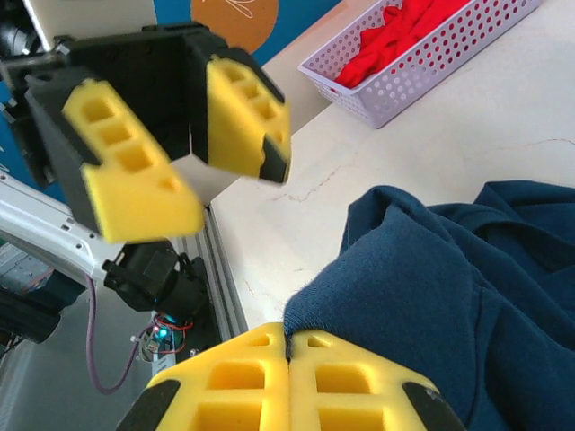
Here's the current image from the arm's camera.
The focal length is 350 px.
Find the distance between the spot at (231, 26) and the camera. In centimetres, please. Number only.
63.6
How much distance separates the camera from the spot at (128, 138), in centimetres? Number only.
12.4
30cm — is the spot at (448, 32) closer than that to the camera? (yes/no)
No.
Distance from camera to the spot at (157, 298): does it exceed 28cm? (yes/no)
Yes.
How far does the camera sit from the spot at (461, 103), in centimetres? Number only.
49.2
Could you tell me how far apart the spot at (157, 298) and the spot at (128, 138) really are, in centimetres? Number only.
36.8
